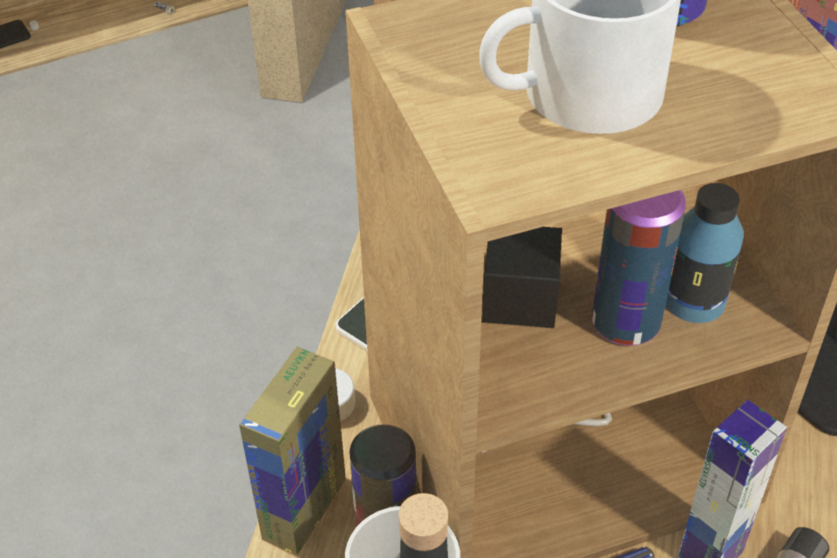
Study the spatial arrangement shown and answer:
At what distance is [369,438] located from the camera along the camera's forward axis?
994 millimetres

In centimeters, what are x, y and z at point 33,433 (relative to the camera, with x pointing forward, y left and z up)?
(198.0, 61.5, -24.7)

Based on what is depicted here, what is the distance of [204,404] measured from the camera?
2016 mm

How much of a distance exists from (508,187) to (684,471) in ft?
1.563

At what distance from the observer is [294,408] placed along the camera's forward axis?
0.969 m

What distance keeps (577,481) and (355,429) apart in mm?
213

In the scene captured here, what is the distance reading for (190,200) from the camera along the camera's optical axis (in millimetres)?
2342

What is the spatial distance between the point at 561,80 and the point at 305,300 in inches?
57.08

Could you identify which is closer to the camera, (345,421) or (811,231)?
(811,231)

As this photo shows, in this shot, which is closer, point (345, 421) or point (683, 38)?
point (683, 38)

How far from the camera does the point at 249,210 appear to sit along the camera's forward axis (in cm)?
232.2

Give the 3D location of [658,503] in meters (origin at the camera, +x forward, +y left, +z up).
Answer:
(1.094, -0.212, -0.198)

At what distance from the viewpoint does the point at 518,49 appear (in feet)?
2.734

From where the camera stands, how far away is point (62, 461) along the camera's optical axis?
6.376 feet

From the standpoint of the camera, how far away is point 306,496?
1046mm

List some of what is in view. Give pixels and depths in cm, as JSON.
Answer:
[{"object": "cube", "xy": [523, 278], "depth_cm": 91.1}]

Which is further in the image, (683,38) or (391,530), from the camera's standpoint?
(391,530)

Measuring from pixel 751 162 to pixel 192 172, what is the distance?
1763mm
